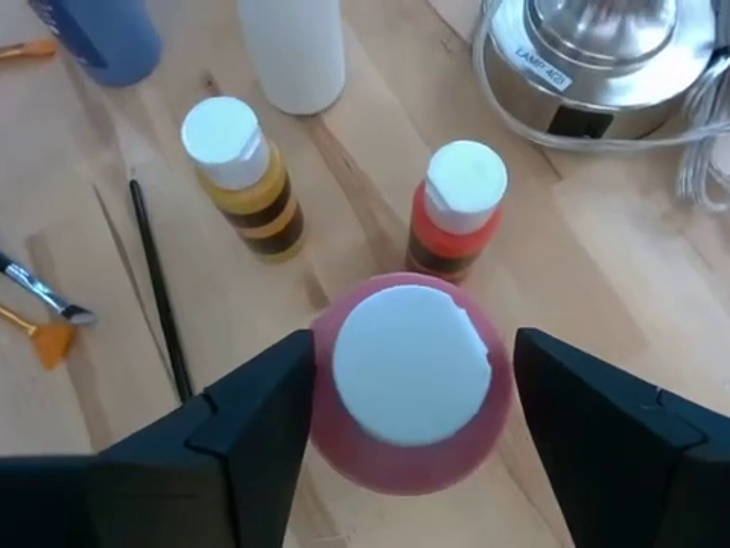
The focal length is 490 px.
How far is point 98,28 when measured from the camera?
0.842 ft

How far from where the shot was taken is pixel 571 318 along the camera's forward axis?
248mm

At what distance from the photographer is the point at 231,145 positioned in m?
0.17

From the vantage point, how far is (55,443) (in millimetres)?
240

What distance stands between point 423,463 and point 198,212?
0.21 metres

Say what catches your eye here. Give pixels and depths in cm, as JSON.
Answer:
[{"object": "pink bottle", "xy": [409, 381], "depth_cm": 9.5}, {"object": "red bottle", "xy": [458, 206], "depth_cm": 16.0}, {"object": "brown-yellow bottle", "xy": [242, 171], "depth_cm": 17.7}, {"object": "thin dark brush", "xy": [157, 282], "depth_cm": 25.9}]

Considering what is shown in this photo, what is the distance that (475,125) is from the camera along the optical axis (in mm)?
281

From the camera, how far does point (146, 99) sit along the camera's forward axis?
29.4cm

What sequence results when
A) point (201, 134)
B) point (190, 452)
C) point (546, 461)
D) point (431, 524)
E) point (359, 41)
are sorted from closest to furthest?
point (190, 452) < point (546, 461) < point (201, 134) < point (431, 524) < point (359, 41)

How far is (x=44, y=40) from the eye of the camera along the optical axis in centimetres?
30.6

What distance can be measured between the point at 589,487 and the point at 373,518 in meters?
0.17

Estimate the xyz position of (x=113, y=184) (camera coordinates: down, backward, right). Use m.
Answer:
(-0.050, -0.279, -0.140)

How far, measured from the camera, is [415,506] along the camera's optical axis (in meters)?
0.23

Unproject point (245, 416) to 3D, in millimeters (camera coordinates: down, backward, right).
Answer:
(19, -68, -16)

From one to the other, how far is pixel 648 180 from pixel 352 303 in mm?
232

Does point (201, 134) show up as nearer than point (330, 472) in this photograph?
Yes

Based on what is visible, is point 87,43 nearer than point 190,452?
No
